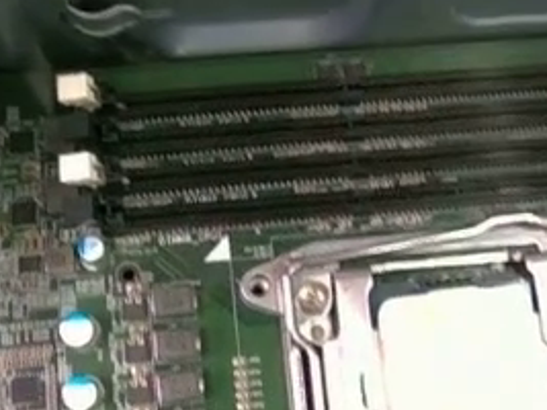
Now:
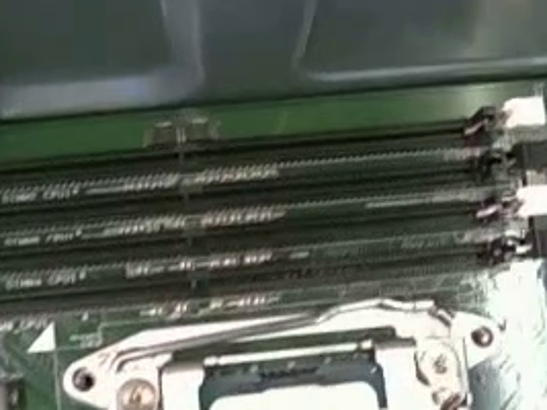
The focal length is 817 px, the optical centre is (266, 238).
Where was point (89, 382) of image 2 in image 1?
[261, 289]
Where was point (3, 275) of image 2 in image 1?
[182, 191]
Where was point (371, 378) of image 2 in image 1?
[524, 285]
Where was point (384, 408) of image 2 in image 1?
[536, 312]
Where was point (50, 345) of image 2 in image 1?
[225, 255]
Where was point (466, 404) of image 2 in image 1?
out of view
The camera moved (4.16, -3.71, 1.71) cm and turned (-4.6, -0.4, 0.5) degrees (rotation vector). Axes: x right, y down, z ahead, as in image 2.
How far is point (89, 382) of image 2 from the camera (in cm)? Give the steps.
Same point in image 1: (261, 289)
Lens distortion: small
With the camera's turn undone = (261, 289) rotated by (4.6, 0.4, -0.5) degrees = (267, 223)
Parallax in x = 267 - 89 = 178 px
Pixels from centre = 267 - 266 = 1 px
Depth = (focal length * move right - pixels from centre * move ahead) / parallax = (817 * 4.16 - 1 * 1.71) / 178 = (3398.72 - 1.71) / 178 = 3397.01 / 178 = 19.1 cm
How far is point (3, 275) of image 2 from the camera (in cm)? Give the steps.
Same point in image 1: (182, 191)
Lens distortion: small
With the camera's turn undone = (182, 191) rotated by (4.6, 0.4, -0.5) degrees = (186, 126)
Parallax in x = 186 - 3 = 183 px
Pixels from centre = 186 - 266 = -80 px
Depth = (focal length * move right - pixels from centre * move ahead) / parallax = (817 * 4.16 - (-80) * 1.71) / 183 = (3398.72 - (-136.8)) / 183 = 3535.52 / 183 = 19.3 cm
